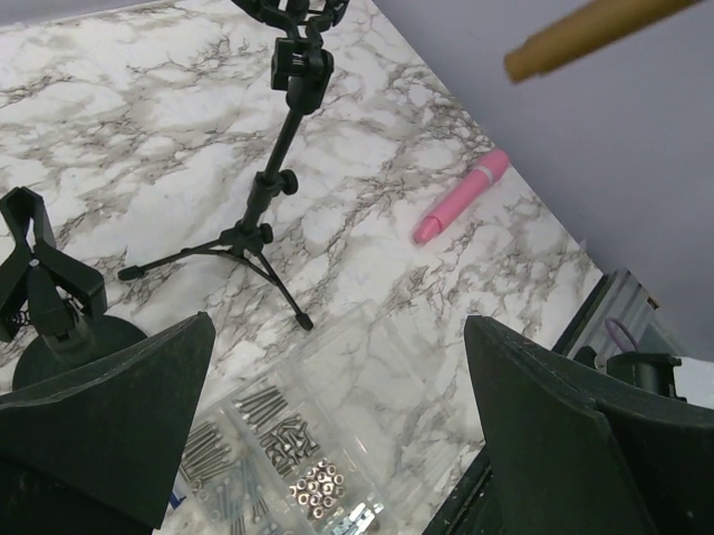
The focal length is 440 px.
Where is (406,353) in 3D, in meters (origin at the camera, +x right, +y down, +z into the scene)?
(0.056, 0.098, 0.526)

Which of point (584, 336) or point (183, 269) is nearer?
point (183, 269)

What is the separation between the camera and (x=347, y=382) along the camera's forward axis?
18.97 inches

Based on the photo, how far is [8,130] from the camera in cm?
43.5

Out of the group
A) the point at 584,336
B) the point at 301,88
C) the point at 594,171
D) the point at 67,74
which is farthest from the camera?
the point at 594,171

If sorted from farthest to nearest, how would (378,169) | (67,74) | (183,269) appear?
(378,169), (67,74), (183,269)

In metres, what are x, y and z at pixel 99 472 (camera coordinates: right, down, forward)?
(-0.050, 0.038, 0.083)

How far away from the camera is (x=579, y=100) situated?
670mm

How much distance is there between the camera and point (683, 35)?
1.813 ft

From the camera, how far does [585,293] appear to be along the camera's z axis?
0.707 m

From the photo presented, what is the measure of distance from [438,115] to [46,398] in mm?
732

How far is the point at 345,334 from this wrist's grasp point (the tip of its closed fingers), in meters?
0.358

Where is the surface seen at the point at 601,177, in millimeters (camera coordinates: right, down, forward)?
(396, -156, 710)

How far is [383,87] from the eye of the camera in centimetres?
69.5

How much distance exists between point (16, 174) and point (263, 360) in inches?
11.95

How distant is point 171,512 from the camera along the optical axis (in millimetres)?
370

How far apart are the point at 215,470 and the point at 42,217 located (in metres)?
0.275

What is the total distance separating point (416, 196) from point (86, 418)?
58.6 centimetres

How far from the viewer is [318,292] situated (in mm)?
510

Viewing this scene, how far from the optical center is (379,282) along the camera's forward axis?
55.0 cm

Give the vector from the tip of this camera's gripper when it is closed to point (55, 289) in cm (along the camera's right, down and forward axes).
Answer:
(-13.7, -1.1, 5.4)

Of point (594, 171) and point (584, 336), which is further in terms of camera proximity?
point (594, 171)

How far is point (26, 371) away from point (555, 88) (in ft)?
2.508

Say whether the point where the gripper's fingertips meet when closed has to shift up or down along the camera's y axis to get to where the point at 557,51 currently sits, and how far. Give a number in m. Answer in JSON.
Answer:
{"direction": "up", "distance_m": 0.172}

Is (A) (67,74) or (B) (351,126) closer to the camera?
(A) (67,74)

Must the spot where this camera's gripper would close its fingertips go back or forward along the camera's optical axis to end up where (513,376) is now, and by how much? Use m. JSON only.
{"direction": "back", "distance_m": 0.043}

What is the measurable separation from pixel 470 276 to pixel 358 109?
0.297 metres
